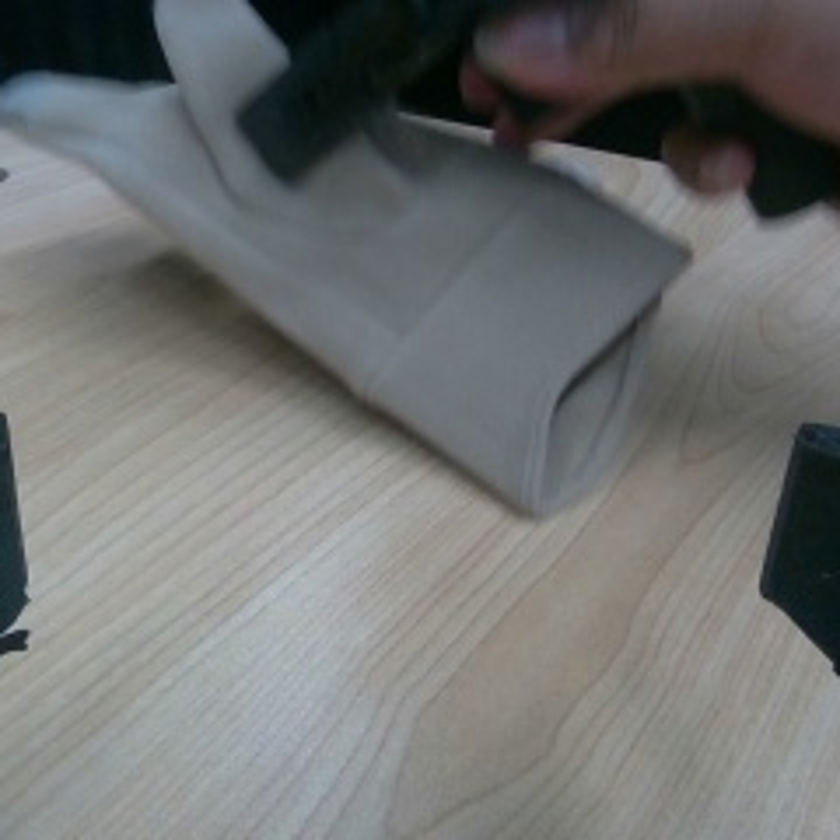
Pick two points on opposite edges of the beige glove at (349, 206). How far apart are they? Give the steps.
Physical size ≈ 6.6 cm
Opposite edges: (270, 321), (408, 123)
Apparent size = √((408 - 270)² + (321 - 123)²) = 241 px
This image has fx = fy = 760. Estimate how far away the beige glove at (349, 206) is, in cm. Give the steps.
Depth = focal length × physical size / apparent size = 760 × 6.6 / 241 = 20.8 cm
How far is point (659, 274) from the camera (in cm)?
19.3
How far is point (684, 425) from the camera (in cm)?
21.7
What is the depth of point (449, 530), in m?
0.185
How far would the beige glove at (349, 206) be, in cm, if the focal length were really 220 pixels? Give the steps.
Depth = focal length × physical size / apparent size = 220 × 6.6 / 241 = 6.0 cm
